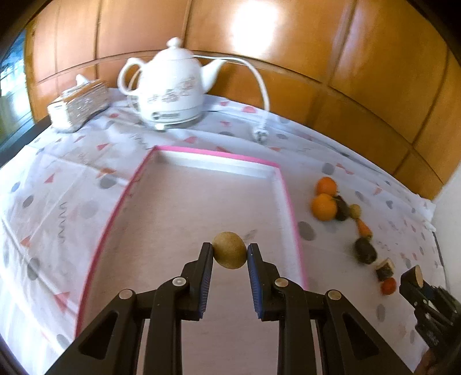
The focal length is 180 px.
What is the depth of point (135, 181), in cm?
19.4
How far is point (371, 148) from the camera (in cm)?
39.8
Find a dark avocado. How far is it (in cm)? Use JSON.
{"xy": [365, 250], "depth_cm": 18.5}
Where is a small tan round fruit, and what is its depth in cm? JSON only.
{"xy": [229, 249], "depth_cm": 11.3}
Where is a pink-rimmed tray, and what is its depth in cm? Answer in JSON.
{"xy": [281, 185], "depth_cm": 22.1}
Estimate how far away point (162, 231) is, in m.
0.177
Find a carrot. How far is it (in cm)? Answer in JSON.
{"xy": [363, 227], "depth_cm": 23.8}
